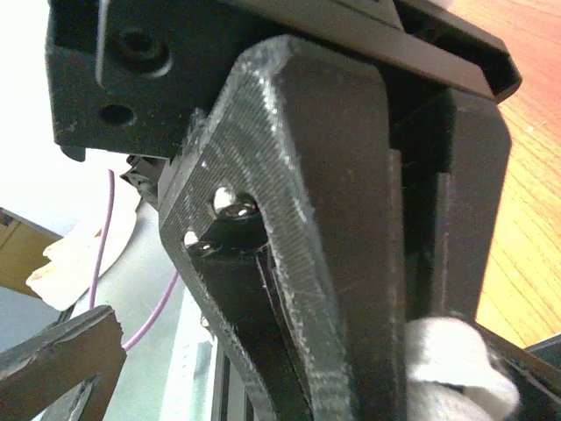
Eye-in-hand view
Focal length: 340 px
quick q: the surface at column 110, row 295 under 100 cm from the cam? True or false? true
Is the surface at column 31, row 379 nearer to the camera than the surface at column 112, row 272, or the other way round? surface at column 31, row 379
Give the depth of the surface at column 540, row 272 relative to the camera. In cm, please. Round it. Number only. 19
Camera distance of the surface at column 522, row 263, in cm? Round it. Number only. 20
Please tell me the depth of the surface at column 150, row 248 as seen from the camera. In cm, please. Round it. Number only. 59
Quick one: depth of the surface at column 85, row 235, in cm? Round it. Number only. 70
What is the distance between the surface at column 31, row 379 and the surface at column 85, row 235, measured point to point, in cm? Round it. Number only. 73
